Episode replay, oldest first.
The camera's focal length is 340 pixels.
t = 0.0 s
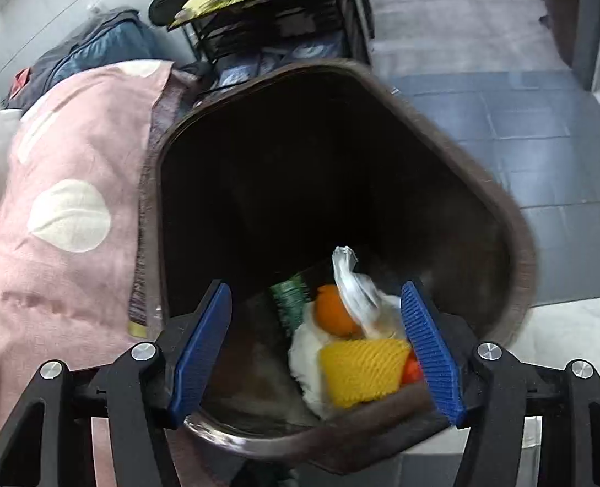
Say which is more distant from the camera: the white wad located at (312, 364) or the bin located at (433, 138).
white wad
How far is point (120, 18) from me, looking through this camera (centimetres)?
87.3
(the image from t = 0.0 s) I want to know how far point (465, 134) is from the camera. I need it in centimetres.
104.4
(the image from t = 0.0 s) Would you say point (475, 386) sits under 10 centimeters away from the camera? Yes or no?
yes
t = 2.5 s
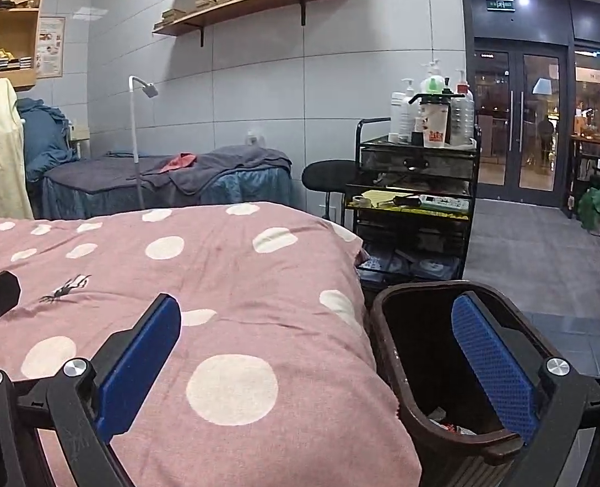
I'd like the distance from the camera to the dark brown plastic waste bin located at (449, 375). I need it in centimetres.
52.7
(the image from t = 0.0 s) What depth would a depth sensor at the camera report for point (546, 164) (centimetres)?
85.4
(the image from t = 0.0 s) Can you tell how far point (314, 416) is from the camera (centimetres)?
35.0
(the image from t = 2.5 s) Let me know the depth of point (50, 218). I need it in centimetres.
171.2
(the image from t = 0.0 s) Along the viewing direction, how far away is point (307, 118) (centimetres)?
32.5
